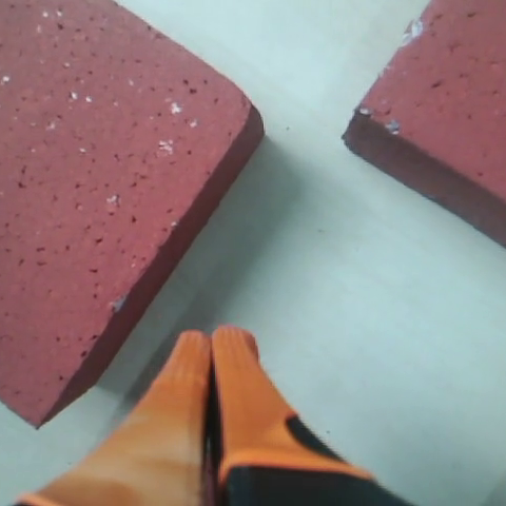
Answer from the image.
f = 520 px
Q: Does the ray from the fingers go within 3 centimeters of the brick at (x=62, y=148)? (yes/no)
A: no
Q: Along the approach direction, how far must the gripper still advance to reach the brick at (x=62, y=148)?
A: 0.061 meters
